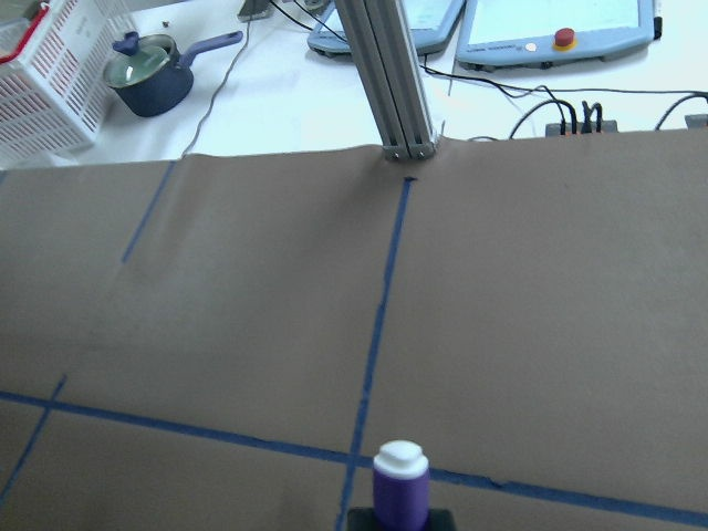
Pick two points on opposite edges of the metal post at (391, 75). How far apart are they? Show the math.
Actual span ~ 6.5 cm
Edge pixels: (363, 84), (419, 68)
Apparent span = sqrt((419 - 363)**2 + (84 - 68)**2) = 58 px
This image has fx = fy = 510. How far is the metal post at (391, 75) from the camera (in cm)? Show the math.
Distance from the camera = focal length * actual span / apparent span = 510 * 6.5 / 58 = 57.2 cm
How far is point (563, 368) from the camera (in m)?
0.463
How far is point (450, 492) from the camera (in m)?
0.435
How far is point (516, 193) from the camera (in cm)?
58.5
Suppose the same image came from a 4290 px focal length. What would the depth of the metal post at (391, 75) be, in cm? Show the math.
Distance from the camera = focal length * actual span / apparent span = 4290 * 6.5 / 58 = 480.8 cm
